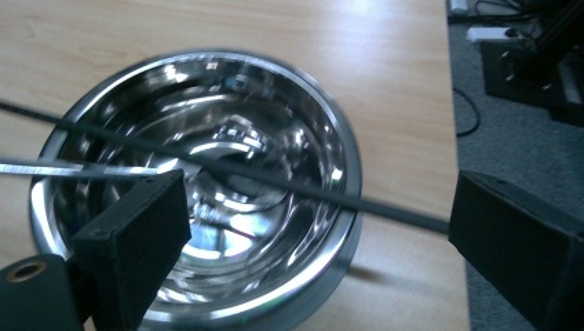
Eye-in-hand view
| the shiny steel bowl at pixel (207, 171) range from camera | 16 centimetres. |
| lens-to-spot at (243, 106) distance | 18 centimetres. |
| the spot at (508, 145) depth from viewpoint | 102 centimetres. |
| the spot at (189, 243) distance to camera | 16 centimetres. |
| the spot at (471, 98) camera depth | 112 centimetres. |
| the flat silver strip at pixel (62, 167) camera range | 12 centimetres. |
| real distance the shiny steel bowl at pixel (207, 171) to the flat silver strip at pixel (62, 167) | 6 centimetres. |
